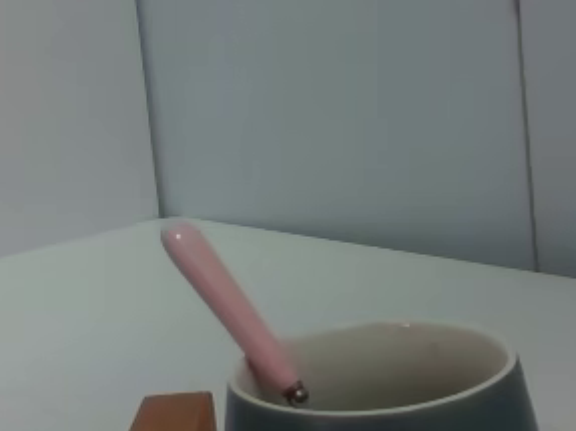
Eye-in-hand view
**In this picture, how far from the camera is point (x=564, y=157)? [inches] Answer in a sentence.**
In this image, the depth of point (x=564, y=157) is roughly 29.4 in.

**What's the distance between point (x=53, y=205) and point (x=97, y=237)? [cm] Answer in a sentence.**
A string stretched from point (x=53, y=205) to point (x=97, y=237) would measure 4.9 cm.

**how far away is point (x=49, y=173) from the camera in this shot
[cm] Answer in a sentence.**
The range from the camera to point (x=49, y=173) is 98.2 cm.

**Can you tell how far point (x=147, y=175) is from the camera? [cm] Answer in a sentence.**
Looking through the camera, point (x=147, y=175) is about 104.4 cm away.

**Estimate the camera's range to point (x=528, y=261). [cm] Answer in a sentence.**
The camera is separated from point (x=528, y=261) by 78.7 cm.

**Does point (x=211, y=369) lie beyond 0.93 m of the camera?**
Nope

